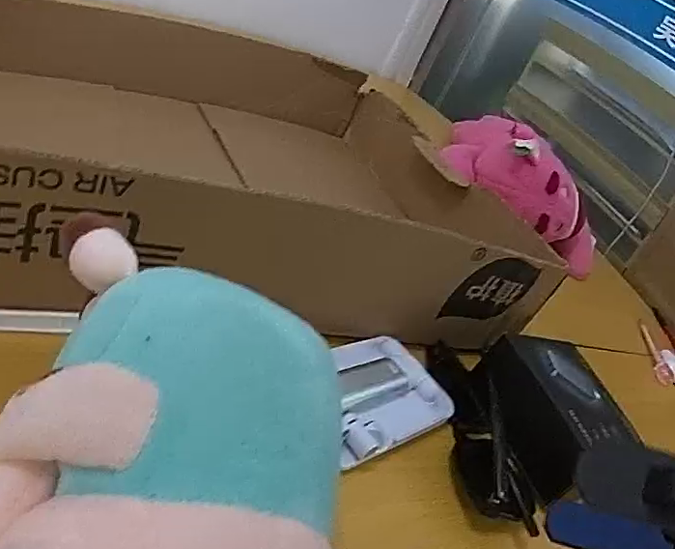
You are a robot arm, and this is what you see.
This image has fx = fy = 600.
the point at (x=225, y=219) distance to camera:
259 millimetres
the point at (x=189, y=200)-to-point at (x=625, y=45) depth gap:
658 millimetres
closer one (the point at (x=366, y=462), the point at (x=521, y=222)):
The point at (x=366, y=462)
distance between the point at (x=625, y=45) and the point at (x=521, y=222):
695 millimetres
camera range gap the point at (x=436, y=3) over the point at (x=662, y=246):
298 millimetres
